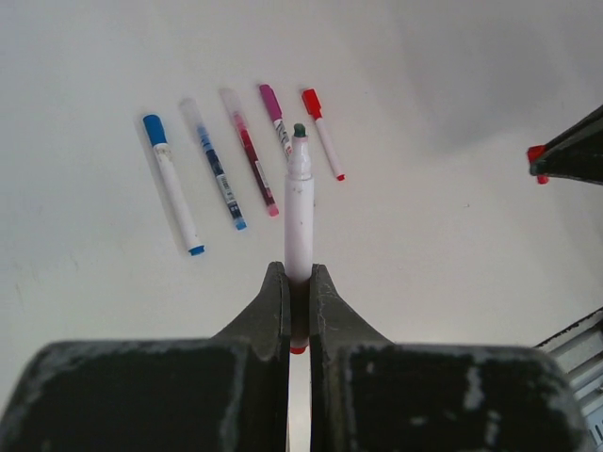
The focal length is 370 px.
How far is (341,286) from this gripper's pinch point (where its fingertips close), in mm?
234

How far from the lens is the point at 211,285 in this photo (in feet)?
1.143

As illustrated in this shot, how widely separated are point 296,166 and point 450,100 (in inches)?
16.29

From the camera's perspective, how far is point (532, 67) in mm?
491

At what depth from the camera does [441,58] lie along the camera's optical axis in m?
0.459

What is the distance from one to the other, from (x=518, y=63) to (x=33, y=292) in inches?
24.23

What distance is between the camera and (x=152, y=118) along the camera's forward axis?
35.4cm

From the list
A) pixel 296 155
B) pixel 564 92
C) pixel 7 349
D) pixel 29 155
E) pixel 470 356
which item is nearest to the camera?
pixel 470 356

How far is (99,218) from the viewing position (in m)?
0.337

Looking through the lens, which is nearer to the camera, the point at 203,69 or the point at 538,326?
the point at 203,69

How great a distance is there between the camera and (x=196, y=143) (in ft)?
1.212

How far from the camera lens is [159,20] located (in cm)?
38.7

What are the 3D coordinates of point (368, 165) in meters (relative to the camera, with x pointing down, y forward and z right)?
(-0.069, 0.409, 0.072)

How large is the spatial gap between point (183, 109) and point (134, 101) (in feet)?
0.156

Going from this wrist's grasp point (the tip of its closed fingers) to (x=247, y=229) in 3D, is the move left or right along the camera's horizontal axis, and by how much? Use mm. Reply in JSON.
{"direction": "left", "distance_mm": 55}

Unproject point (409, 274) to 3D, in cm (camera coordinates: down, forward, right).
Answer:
(5.1, 39.5, 11.3)

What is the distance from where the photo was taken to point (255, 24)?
41.1 centimetres

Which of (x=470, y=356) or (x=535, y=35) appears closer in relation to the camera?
(x=470, y=356)

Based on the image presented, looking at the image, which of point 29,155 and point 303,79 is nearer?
point 29,155

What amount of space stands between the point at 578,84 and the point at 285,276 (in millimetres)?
581

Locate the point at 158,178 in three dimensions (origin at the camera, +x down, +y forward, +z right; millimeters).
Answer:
(-47, 355, -141)

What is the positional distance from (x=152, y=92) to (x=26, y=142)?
0.123 m

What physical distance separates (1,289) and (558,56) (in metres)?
0.704

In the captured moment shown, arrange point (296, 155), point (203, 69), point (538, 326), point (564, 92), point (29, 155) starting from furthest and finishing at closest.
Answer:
point (564, 92) → point (538, 326) → point (203, 69) → point (29, 155) → point (296, 155)

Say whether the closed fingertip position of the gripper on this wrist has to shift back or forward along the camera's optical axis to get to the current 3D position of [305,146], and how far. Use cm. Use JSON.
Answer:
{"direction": "back", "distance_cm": 4.3}

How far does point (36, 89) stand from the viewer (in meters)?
0.346

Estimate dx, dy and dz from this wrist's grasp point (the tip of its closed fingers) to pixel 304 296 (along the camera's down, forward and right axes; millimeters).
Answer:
(1, -43, 2)
